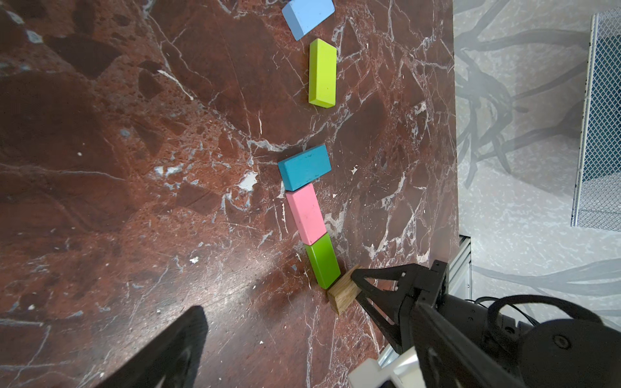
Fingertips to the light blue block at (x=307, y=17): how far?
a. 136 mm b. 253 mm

b

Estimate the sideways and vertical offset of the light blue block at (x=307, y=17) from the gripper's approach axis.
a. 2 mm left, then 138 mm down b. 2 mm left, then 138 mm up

b

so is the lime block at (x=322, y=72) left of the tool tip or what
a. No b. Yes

a

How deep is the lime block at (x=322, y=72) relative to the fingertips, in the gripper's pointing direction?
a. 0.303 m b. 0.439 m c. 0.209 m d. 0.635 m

c

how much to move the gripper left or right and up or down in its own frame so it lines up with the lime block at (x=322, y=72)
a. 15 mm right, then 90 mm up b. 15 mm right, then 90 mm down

a

